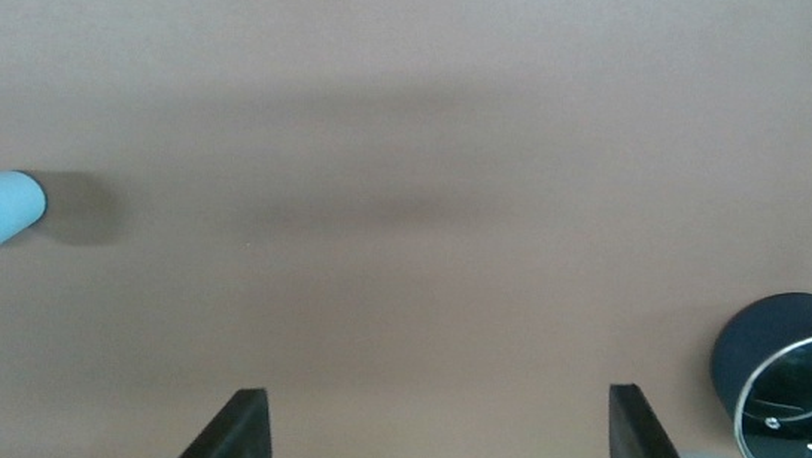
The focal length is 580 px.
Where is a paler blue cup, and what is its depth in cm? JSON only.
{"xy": [21, 194], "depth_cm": 54.6}
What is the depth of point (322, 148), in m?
0.558
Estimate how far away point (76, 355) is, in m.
0.635
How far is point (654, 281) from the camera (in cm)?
57.8
